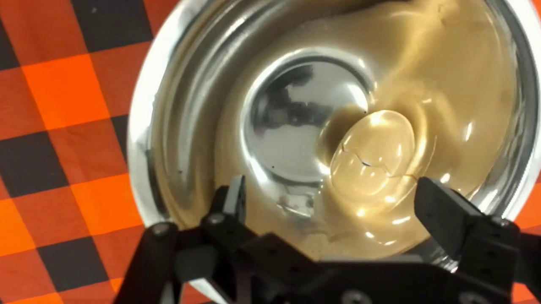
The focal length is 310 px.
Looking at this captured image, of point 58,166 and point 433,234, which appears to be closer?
point 433,234

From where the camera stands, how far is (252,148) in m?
0.204

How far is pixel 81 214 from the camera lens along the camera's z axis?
0.219 m

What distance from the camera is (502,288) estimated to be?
7.8 centimetres

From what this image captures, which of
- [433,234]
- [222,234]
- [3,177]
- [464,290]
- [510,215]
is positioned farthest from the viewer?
[3,177]

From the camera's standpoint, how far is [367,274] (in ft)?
0.299

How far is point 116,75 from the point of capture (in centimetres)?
19.3

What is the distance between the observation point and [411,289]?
86mm

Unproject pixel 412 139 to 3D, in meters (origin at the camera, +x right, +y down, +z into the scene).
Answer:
(0.094, -0.009, 0.207)

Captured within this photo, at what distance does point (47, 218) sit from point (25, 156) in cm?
4.6

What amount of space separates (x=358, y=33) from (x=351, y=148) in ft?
0.238

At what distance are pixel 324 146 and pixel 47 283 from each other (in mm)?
231

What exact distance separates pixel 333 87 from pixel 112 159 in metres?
0.155

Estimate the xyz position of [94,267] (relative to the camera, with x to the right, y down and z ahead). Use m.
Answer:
(-0.133, 0.086, 0.234)

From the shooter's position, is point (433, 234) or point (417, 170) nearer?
point (433, 234)

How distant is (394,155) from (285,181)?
7.6cm

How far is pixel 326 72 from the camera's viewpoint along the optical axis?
19.5 cm

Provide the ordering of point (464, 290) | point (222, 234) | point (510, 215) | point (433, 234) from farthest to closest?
1. point (510, 215)
2. point (433, 234)
3. point (222, 234)
4. point (464, 290)

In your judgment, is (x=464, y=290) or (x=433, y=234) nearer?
(x=464, y=290)

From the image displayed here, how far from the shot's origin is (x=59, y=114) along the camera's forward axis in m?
0.198

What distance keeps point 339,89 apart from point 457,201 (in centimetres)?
9.8

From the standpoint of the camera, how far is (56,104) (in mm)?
196

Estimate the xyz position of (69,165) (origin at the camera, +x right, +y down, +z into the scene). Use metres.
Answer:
(-0.136, 0.008, 0.208)
